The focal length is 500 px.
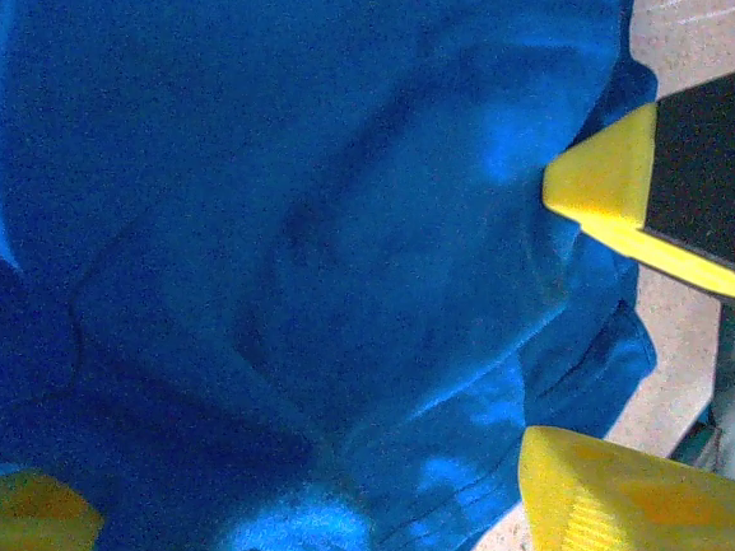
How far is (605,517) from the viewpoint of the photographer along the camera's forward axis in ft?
0.208

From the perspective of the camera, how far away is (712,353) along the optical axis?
41.5cm

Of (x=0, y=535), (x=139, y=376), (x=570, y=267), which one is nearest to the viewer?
(x=0, y=535)

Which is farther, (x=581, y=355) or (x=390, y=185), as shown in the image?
(x=581, y=355)

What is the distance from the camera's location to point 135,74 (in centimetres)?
8.3

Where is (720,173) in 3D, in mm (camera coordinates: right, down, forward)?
(85, -25, 120)

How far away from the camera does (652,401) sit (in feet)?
1.067

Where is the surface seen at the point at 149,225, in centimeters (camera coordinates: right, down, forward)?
(-3.8, -0.9, 8.5)

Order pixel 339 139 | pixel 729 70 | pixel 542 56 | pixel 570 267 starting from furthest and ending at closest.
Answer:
pixel 729 70, pixel 570 267, pixel 542 56, pixel 339 139

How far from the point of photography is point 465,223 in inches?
5.55

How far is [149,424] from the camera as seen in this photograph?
8.0 centimetres

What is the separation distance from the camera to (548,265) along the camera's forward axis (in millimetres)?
164

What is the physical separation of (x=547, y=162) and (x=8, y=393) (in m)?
0.150

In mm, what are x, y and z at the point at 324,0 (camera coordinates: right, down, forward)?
(-10, -60, 107)

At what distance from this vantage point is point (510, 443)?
0.570 feet

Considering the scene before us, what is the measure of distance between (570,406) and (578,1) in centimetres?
15.8

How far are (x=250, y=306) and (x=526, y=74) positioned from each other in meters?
0.102

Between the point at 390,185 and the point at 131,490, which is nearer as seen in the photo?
the point at 131,490

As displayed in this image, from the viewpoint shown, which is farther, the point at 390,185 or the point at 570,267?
the point at 570,267

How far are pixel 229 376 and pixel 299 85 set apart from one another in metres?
0.062

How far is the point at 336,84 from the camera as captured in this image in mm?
111

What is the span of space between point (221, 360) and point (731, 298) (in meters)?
0.145

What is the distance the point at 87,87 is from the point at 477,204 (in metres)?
0.101
